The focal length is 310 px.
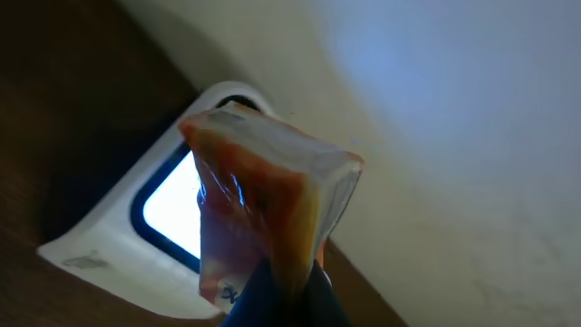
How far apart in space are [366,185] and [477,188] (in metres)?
0.083

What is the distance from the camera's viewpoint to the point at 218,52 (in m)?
0.219

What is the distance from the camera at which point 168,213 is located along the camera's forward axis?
14.6cm

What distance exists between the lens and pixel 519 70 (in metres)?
0.156

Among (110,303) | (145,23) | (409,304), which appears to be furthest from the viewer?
(409,304)

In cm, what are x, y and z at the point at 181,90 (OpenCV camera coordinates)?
(-8.6, -5.8, 23.8)

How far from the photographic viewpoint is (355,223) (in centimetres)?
31.7

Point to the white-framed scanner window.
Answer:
(102, 243)

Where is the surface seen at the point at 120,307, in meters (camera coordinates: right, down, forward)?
(-0.104, 0.088, 0.184)

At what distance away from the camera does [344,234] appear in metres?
0.342

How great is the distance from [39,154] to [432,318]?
18.35 inches

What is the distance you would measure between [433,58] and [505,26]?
0.034 m

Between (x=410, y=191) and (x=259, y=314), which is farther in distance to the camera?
(x=410, y=191)

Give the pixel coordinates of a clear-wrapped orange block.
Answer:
[267, 197]

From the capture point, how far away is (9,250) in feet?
0.497

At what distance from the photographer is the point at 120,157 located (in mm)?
197

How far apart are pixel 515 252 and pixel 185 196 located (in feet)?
0.888

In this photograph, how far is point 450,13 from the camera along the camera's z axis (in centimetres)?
14.9

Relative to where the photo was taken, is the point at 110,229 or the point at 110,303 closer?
the point at 110,229
